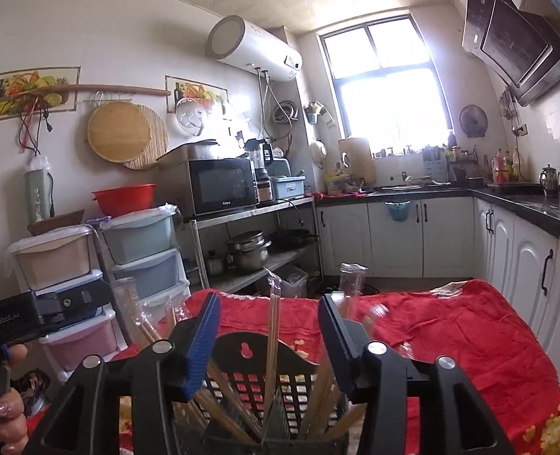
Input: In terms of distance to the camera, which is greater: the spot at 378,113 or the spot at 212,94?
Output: spot at 378,113
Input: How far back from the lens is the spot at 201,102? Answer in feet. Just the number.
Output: 5.0
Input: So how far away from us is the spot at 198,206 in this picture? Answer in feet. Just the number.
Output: 3.5
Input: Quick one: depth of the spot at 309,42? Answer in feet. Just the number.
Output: 7.3
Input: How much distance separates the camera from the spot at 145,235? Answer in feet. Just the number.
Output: 2.8
